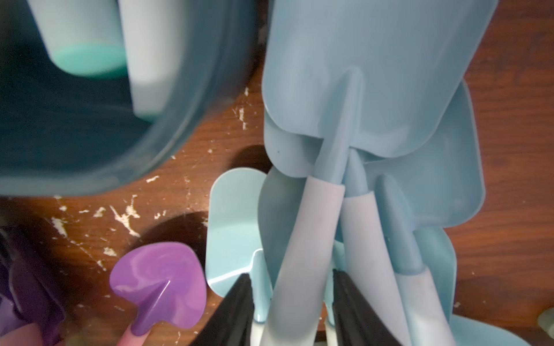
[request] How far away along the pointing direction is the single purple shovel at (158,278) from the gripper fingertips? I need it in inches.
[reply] 1.5 inches.
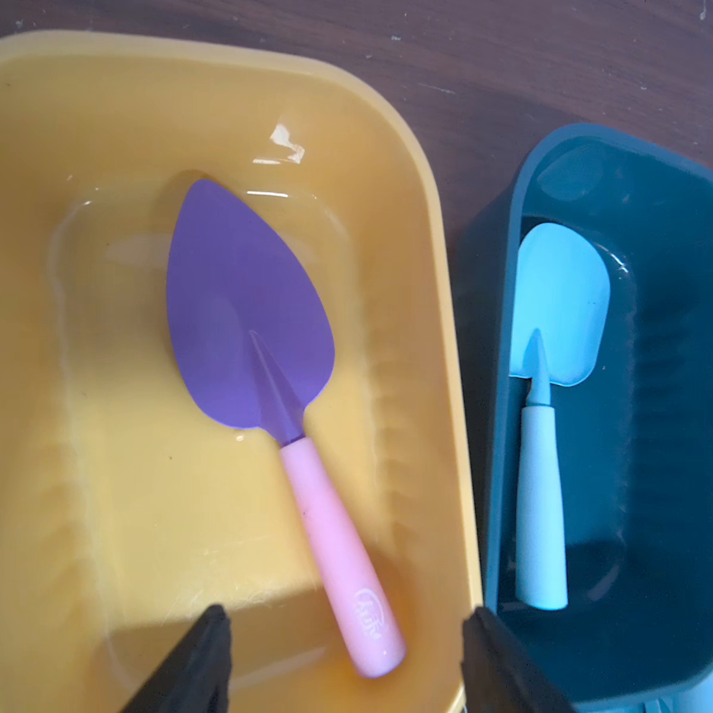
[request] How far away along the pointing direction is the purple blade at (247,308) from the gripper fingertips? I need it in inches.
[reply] 4.5 inches.
